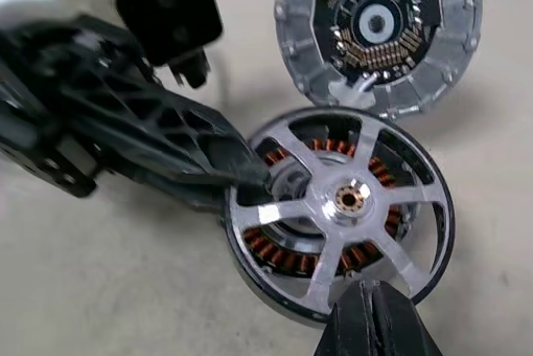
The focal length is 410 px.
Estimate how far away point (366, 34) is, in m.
0.173
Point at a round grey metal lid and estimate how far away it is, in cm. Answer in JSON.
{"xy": [378, 48], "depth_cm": 17.6}
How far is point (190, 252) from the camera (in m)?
0.186
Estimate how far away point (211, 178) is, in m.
0.136
